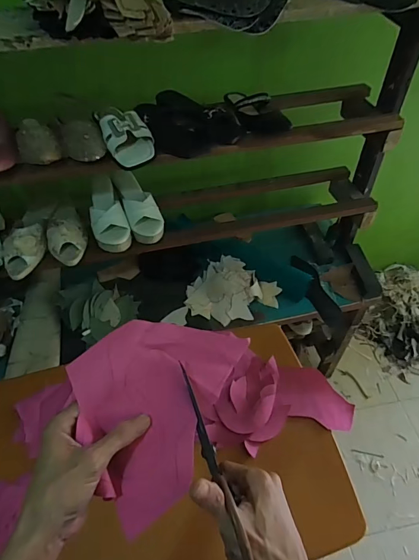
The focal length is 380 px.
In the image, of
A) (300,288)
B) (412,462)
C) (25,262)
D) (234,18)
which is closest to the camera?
(234,18)

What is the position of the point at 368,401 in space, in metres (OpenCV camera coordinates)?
(0.634, 0.483, 1.513)

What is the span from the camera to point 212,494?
329 mm

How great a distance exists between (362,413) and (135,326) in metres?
1.355

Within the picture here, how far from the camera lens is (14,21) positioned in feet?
2.032

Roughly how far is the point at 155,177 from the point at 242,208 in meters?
0.461

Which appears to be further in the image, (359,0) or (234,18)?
(359,0)

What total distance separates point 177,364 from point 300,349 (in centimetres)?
134.1

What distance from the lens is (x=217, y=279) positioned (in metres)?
1.080

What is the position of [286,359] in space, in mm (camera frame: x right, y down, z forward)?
(179, 183, 879)

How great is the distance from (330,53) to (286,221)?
43.8cm

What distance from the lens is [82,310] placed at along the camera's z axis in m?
0.990

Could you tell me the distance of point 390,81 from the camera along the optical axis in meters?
0.891

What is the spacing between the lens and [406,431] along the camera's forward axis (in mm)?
1423

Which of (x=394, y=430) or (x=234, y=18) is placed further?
(x=394, y=430)

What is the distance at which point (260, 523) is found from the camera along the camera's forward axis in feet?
1.134

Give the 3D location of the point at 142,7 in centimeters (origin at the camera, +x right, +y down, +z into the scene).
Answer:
(-9.4, -38.4, 53.6)

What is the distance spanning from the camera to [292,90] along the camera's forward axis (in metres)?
1.031

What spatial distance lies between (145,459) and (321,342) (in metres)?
1.235

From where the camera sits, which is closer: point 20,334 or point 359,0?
point 359,0

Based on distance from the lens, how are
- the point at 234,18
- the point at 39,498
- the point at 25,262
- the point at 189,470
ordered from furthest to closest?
1. the point at 25,262
2. the point at 234,18
3. the point at 189,470
4. the point at 39,498

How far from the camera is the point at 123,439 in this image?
0.362m

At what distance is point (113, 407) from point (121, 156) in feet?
1.655
